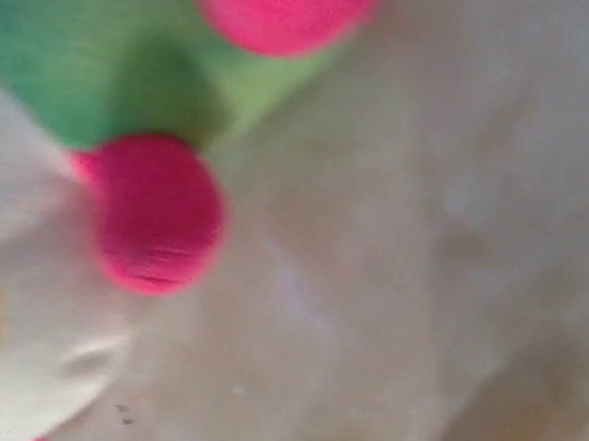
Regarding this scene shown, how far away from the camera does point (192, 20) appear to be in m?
0.140

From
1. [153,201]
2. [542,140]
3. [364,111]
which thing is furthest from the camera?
[364,111]

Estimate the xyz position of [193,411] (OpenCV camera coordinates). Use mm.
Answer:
(-31, 60, 201)

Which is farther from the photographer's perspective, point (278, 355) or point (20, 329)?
point (278, 355)

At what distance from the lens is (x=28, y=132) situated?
0.480 ft

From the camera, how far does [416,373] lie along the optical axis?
17.4 cm

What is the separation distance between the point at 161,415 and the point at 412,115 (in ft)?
0.399

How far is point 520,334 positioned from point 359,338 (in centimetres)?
4.5

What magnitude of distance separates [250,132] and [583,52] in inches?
3.83

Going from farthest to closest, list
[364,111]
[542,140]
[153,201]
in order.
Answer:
[364,111]
[542,140]
[153,201]

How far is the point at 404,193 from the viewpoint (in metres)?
0.178

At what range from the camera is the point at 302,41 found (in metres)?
0.138

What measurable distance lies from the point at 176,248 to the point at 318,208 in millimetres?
61

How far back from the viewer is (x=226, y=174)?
0.201 meters

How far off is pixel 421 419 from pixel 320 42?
10.3 cm

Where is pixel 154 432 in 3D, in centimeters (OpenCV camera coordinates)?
(-4.4, 6.8, 20.6)

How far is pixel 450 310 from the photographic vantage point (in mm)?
171

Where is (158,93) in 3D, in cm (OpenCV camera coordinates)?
(-3.0, -2.8, 14.5)

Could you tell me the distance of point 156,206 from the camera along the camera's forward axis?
0.454 feet

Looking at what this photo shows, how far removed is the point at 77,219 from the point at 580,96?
5.09 inches

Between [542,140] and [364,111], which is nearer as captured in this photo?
[542,140]

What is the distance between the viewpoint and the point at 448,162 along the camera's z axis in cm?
17.4

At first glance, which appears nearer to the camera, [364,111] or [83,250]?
[83,250]
